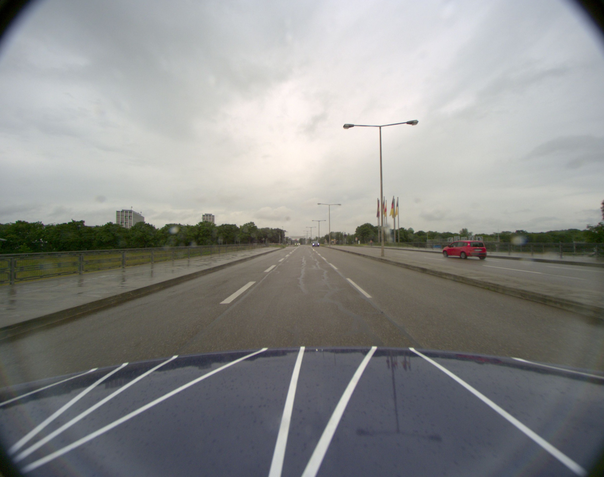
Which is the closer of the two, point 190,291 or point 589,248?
point 190,291

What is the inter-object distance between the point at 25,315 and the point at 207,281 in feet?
17.5

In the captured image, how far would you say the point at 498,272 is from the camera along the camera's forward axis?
10496 mm

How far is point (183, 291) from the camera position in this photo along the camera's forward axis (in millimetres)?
7808

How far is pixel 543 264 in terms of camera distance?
50.1 ft

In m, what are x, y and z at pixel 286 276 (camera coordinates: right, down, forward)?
(-0.82, 1.73, 10.30)

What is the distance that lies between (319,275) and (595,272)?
14.2m

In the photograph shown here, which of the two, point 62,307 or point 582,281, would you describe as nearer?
point 62,307

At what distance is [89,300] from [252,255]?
1834 centimetres

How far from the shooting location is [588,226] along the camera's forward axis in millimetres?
16878

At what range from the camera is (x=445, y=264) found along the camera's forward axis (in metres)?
13.7

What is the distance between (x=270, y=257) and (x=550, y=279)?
19476 millimetres

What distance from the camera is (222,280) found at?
9.80 m

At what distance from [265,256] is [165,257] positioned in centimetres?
1184

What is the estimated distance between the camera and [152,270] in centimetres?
1183

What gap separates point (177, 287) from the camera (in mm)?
8692

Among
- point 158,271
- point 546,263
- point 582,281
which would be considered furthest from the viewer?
point 546,263

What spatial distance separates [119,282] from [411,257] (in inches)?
795

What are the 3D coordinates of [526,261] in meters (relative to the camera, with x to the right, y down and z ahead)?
(17.42, 1.62, 16.54)

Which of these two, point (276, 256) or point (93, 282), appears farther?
point (276, 256)

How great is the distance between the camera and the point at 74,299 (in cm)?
606

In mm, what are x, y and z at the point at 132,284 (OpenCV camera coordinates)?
(-6544, 1687, 8107)

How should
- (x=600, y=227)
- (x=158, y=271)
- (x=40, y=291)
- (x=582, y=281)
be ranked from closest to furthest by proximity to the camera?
1. (x=40, y=291)
2. (x=582, y=281)
3. (x=158, y=271)
4. (x=600, y=227)
